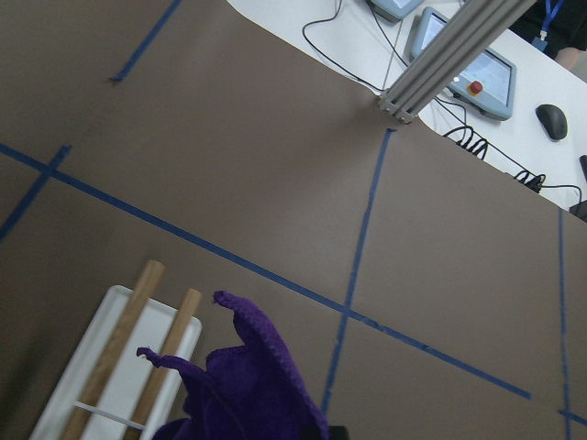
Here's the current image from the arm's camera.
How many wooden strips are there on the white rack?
There are two wooden strips on the white rack.
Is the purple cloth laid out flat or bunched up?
Bunched up
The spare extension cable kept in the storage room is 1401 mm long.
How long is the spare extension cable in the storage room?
The spare extension cable is 1401 mm long.
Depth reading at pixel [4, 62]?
52.2 cm
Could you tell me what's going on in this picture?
A crumpled purple cloth and a white rack with wooden strips are on a brown surface marked with blue tape, while handheld controllers, cables and a black mouse sit on a white surface behind a metal post.
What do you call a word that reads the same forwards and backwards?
A palindrome
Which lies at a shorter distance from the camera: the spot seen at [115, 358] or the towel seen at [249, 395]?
The towel
